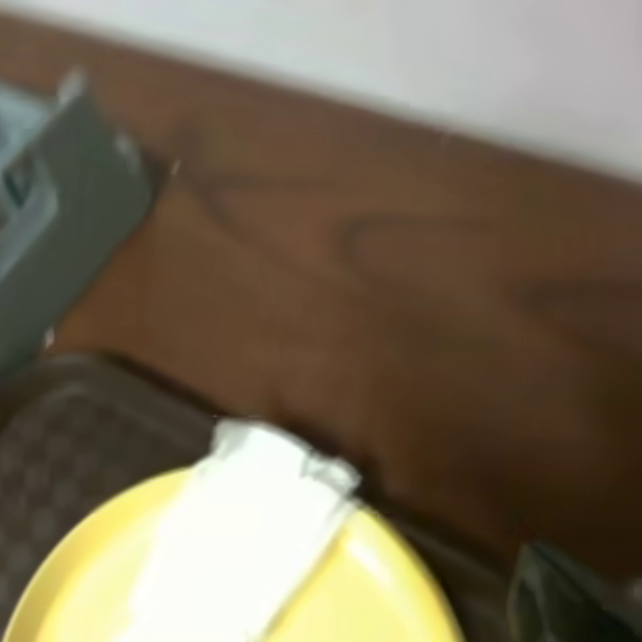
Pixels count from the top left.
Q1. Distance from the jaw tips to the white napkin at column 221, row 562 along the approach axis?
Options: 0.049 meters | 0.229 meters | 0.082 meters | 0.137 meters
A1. 0.137 meters

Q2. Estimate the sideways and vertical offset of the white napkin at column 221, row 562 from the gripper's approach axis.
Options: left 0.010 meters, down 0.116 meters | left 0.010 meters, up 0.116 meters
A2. left 0.010 meters, down 0.116 meters

